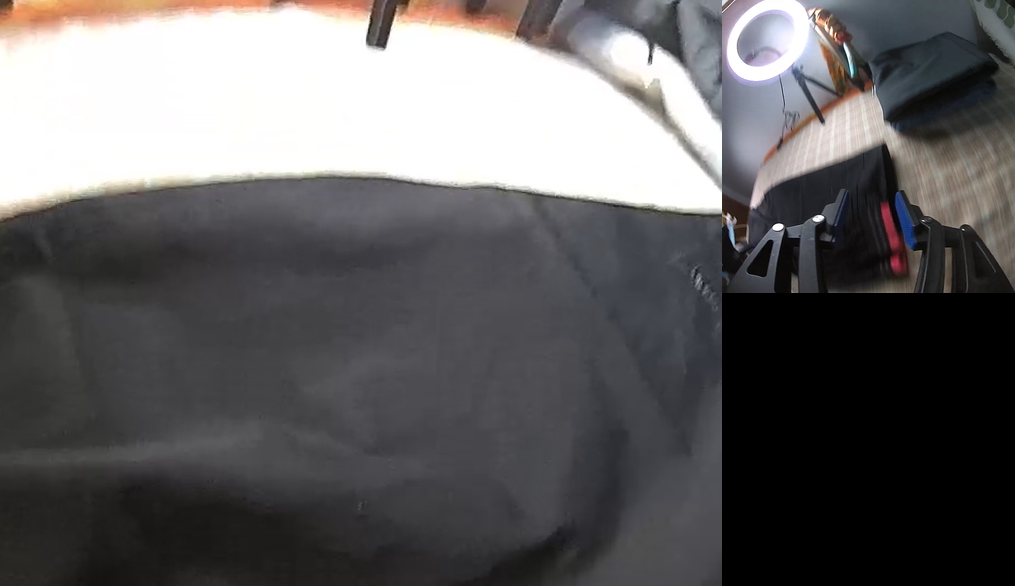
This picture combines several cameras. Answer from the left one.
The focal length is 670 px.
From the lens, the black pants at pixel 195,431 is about 16.1cm away.
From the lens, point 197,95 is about 30.6cm away.
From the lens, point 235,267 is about 20.2cm away.
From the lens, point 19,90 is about 28.6cm away.
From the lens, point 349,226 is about 22.1cm away.
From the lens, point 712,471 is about 18.5cm away.
